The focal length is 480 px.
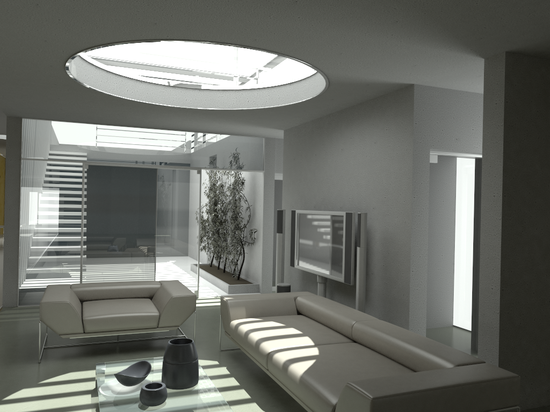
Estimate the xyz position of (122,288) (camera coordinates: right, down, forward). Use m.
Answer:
(-1.73, 0.94, 5.40)

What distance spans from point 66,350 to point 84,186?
292 centimetres

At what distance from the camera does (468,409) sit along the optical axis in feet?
8.48

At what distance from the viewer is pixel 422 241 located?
455 centimetres

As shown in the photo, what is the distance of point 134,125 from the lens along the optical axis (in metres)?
7.30

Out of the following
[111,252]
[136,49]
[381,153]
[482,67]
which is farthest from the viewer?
[111,252]

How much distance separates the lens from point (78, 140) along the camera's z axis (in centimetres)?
708

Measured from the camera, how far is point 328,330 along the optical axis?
4216mm

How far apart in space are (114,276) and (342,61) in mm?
5036

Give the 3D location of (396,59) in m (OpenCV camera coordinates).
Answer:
(0.96, -1.16, 3.79)

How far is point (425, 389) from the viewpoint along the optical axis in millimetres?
2490

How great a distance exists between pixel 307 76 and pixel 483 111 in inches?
81.6

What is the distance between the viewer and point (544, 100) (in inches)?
145

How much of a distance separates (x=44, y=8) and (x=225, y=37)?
1160 millimetres

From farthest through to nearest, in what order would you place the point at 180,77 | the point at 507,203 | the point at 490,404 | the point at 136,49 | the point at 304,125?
1. the point at 304,125
2. the point at 180,77
3. the point at 136,49
4. the point at 507,203
5. the point at 490,404

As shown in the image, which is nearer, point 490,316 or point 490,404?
point 490,404

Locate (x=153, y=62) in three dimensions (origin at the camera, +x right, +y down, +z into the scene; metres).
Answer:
(-1.25, -1.49, 4.92)

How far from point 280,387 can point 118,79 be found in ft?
12.0

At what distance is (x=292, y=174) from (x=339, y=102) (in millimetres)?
1918

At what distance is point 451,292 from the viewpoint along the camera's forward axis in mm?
4904

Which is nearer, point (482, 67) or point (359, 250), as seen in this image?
point (482, 67)

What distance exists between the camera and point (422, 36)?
327 centimetres

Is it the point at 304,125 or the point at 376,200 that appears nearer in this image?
the point at 376,200
